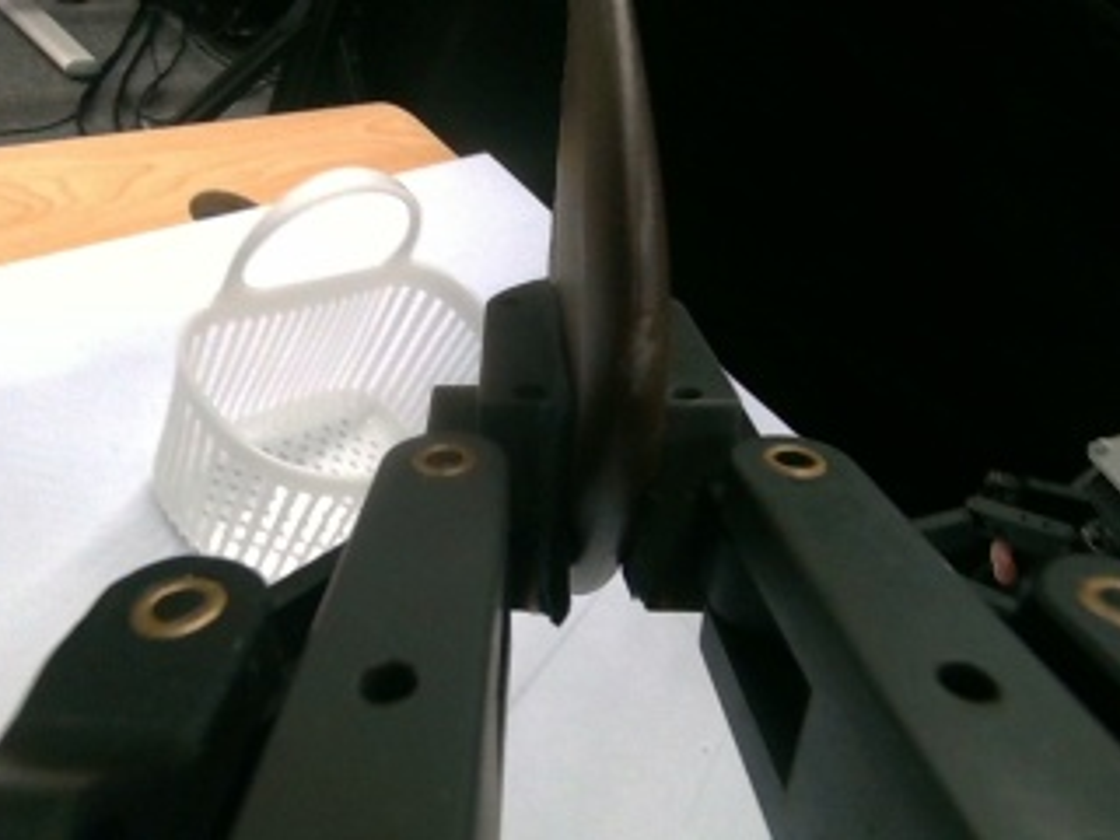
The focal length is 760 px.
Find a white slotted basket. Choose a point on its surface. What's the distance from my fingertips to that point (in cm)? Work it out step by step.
Where the fingertips would meet: pixel (558, 387), depth ≈ 10.8 cm
White slotted basket: pixel (316, 358), depth ≈ 33.9 cm
Ahead = object depth - fingertip depth = 33.9 - 10.8 = 23.1 cm
Right of the fingertips ≈ -9.8 cm
Down from the fingertips ≈ -2.3 cm
Straight-line distance = √(ahead² + right² + down²) = √(23.1² + (-9.8)² + (-2.3)²) = 25.2 cm
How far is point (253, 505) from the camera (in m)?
0.26
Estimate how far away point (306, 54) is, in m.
1.45
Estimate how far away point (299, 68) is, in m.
1.47
